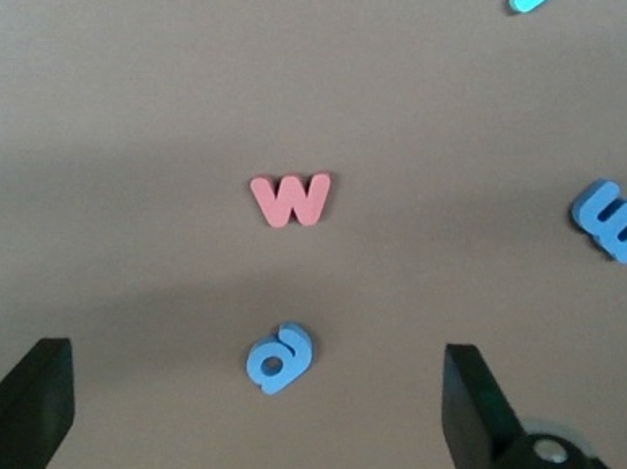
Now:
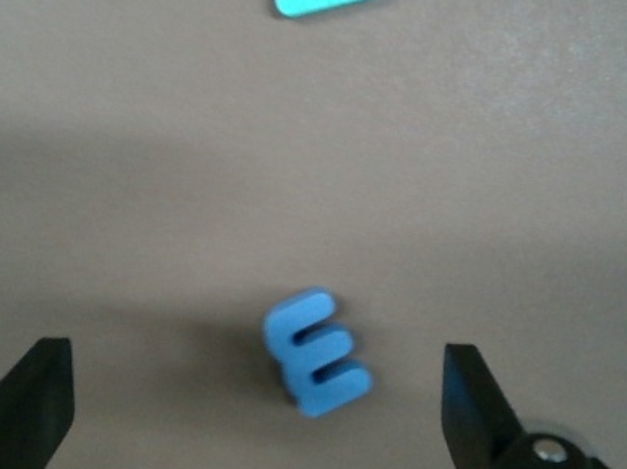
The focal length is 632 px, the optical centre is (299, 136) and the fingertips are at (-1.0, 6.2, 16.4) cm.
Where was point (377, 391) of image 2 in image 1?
out of view
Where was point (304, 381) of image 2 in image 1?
[615, 242]
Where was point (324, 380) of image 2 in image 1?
out of view
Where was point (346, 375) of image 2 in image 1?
out of view
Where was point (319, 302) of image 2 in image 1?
[608, 188]
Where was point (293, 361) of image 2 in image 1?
[603, 231]
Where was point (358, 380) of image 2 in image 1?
out of view
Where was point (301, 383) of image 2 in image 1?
[613, 244]
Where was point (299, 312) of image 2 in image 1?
[598, 199]
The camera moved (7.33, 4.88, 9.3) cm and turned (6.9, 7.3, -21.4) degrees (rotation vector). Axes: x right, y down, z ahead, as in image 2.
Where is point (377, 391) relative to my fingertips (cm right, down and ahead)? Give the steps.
Match in image 1: out of view, so can't triangulate
Depth ≈ 20.7 cm
Right of the camera = (x - centre x) × depth / focal length = (377 - 299) × 20.7 / 632 = 2.6 cm
Down from the camera = (y - centre y) × depth / focal length = (391 - 136) × 20.7 / 632 = 8.4 cm
Offset = (right, down, depth) - fingertips = (2.6, 8.4, 20.7) - (-1.0, 6.2, 16.4) = (3.6, 2.2, 4.3) cm
Between the fingers? no
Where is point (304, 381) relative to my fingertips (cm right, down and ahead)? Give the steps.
Match in image 1: (615, 242)
Lens distortion: small
Without the rotation = (615, 242) rotated by (-6.9, -7.3, 21.4) degrees = (459, 407)
Parallax in x = 459 - 304 = 155 px
Pixels from centre = 459 - 299 = 160 px
Depth = (focal length × move right - pixels from centre × move ahead) / parallax = (632 × 7.33 - 160 × 9.3) / 155 = (4632.56 - 1488) / 155 = 3144.56 / 155 = 20.3 cm
Right of the camera = (x - centre x) × depth / focal length = (304 - 299) × 20.3 / 632 = 0.2 cm
Down from the camera = (y - centre y) × depth / focal length = (381 - 136) × 20.3 / 632 = 7.9 cm
Offset = (right, down, depth) - fingertips = (0.2, 7.9, 20.3) - (-1.0, 6.2, 16.4) = (1.2, 1.7, 3.9) cm
Between the fingers? no
